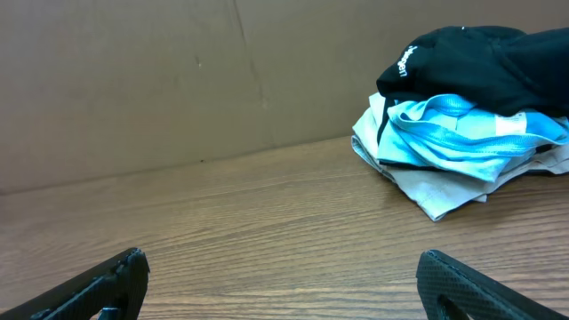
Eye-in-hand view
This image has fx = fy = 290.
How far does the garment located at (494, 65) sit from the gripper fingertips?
334 mm

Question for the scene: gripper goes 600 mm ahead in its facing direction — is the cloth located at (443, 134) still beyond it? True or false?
false

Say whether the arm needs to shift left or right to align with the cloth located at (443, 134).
right

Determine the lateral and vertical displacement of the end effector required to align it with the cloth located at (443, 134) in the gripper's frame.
179 mm to the right, then 38 mm down

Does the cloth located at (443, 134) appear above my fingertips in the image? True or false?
true

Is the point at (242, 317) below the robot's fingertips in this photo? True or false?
true

